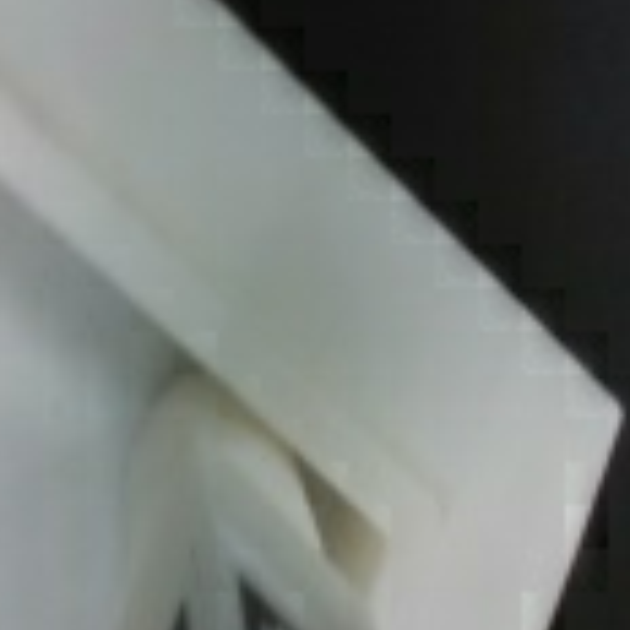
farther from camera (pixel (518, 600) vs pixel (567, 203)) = pixel (567, 203)
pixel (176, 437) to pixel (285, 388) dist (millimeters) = 18
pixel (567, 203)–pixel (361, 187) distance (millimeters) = 53
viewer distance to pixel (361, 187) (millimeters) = 128
